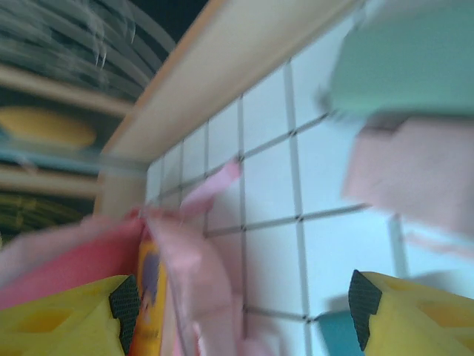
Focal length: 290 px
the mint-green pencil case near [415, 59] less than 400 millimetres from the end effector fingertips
Yes
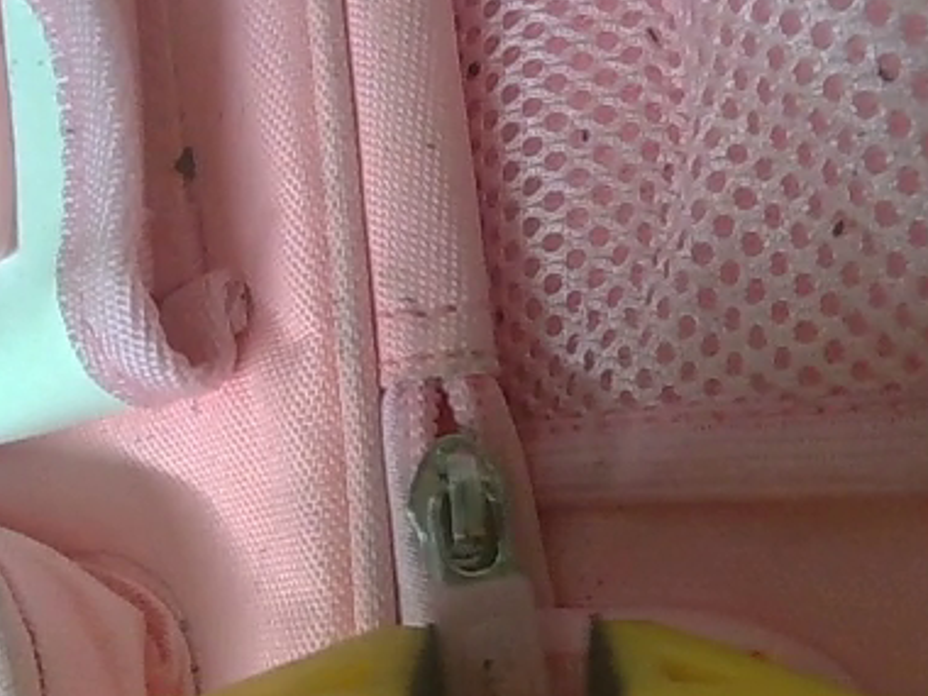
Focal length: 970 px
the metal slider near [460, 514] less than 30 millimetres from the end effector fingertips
Yes
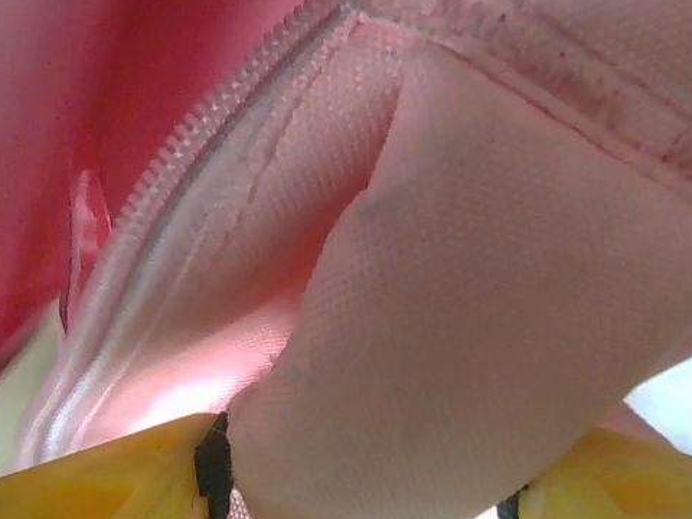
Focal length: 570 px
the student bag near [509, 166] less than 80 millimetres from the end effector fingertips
Yes
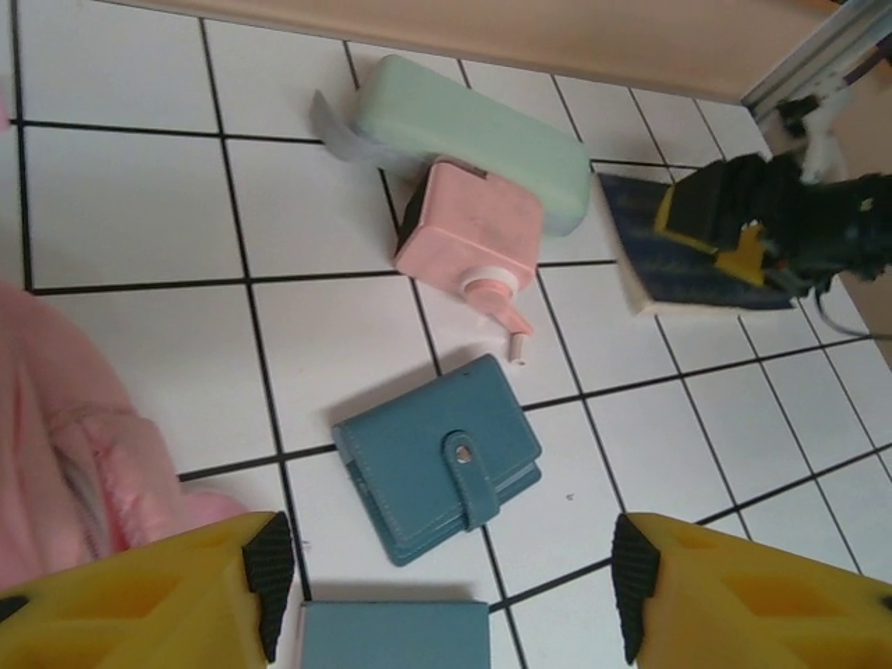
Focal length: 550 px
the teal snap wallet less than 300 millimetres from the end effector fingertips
Yes
